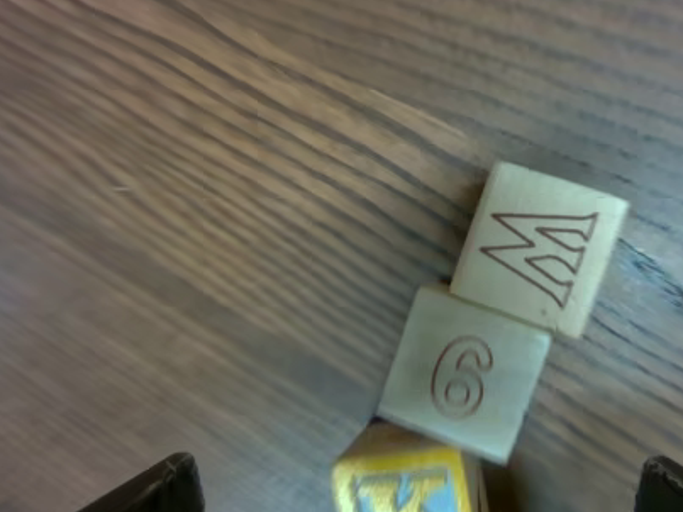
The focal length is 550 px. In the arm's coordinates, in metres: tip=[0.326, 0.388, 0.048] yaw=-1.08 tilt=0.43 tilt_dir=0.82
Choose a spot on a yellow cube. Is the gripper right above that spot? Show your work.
Yellow cube: at (407, 478)
Where the gripper would land: (430, 445)
Offset right in the picture: about -0.005 m
Offset up in the picture: about -0.007 m
Picture right, in the arm's axes = (cos(yaw), sin(yaw)) = (cos(-1.08), sin(-1.08)) = (0.471, -0.882)
Picture up, in the arm's axes = (-sin(yaw), cos(yaw)) = (0.882, 0.471)
Move = offset right * picture right + offset up * picture up = -0.005 * (0.471, -0.882) + (-0.007) * (0.882, 0.471) = (-0.009, 0.001) m
Goal = tip + move = (0.326, 0.388) + (-0.009, 0.001) = (0.317, 0.389) m
Length of the move = sqrt((-0.009)^2 + 0.001^2) = 0.009 m
Lined up (within 0.02 m)? 0.009 < 0.02, so yes
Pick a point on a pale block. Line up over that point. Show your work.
Pale block: at (546, 224)
Where the gripper would land: (430, 445)
Offset right in the picture: about 0.024 m
Offset up in the picture: about 0.046 m
Picture right, in the arm's axes = (cos(yaw), sin(yaw)) = (cos(-1.08), sin(-1.08)) = (0.471, -0.882)
Picture up, in the arm's axes = (-sin(yaw), cos(yaw)) = (0.882, 0.471)
Move = offset right * picture right + offset up * picture up = 0.024 * (0.471, -0.882) + 0.046 * (0.882, 0.471) = (0.052, 0.000) m
Goal = tip + move = (0.326, 0.388) + (0.052, 0.000) = (0.378, 0.388) m
Length of the move = sqrt(0.052^2 + 0.000^2) = 0.052 m
Lined up already (within 0.02 m)? 0.052 >= 0.02, so no
